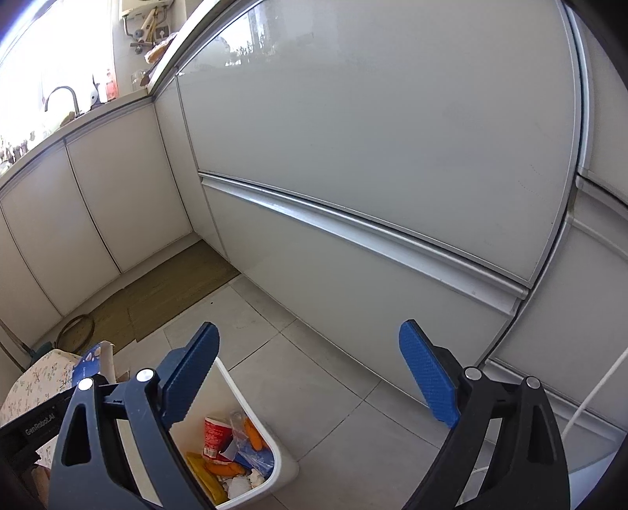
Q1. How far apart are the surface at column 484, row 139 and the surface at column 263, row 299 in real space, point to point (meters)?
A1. 0.724

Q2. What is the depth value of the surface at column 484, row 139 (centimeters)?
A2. 12.7

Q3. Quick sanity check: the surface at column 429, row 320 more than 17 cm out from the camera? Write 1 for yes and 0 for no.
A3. 1

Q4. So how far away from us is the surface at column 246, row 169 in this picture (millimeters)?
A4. 396

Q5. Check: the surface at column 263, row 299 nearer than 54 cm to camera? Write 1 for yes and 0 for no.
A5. 0

